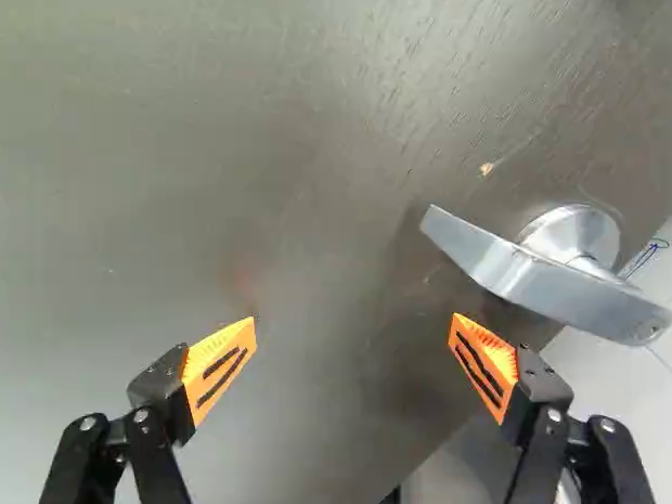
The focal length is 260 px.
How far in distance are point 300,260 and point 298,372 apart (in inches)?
3.87

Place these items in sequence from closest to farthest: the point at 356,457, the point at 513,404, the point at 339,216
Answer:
the point at 513,404, the point at 339,216, the point at 356,457

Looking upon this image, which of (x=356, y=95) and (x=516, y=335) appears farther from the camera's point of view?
(x=516, y=335)

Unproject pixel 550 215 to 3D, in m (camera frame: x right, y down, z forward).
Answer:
(0.138, -0.024, 0.160)

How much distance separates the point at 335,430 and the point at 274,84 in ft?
0.898

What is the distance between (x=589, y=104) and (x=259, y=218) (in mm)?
202

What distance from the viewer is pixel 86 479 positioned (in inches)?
3.17

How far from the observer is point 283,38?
0.420 feet

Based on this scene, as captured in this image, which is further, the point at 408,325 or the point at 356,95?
the point at 408,325

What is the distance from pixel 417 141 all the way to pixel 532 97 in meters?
0.067

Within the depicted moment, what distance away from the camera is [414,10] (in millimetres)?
124

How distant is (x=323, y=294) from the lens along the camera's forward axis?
181 millimetres

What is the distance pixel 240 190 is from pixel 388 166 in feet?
0.286

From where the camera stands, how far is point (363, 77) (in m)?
0.134

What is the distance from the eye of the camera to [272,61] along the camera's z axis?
131mm

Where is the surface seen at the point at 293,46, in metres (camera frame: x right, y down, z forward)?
(-0.020, -0.100, 0.129)

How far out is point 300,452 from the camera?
0.245 metres

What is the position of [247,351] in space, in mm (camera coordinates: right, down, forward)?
(-60, 69, 178)

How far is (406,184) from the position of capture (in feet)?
0.509

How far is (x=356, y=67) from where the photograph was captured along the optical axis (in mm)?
133

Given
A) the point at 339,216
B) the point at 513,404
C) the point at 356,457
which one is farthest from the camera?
the point at 356,457

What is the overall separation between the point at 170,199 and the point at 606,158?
0.264m

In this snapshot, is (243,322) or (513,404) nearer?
(513,404)
